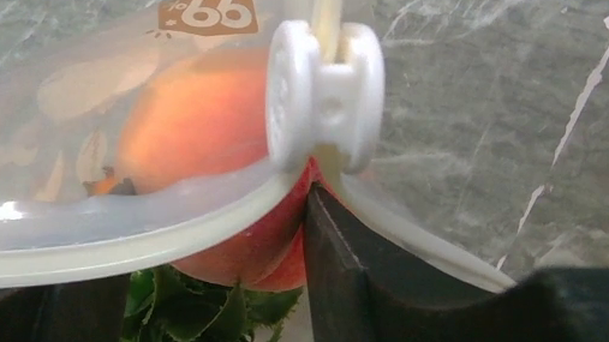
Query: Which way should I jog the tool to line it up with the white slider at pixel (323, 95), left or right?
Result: Right
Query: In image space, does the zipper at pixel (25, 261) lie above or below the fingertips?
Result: Below
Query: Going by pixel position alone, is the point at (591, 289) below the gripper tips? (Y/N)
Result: Y
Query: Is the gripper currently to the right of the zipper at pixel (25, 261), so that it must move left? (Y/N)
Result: Y
